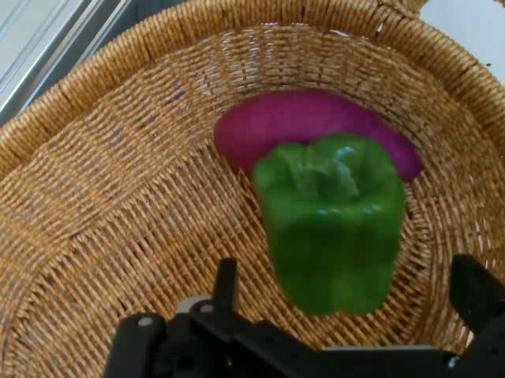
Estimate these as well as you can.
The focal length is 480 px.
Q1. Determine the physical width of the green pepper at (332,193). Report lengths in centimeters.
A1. About 6.0 cm.

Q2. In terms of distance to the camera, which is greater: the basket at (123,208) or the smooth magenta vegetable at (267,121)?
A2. I think the basket.

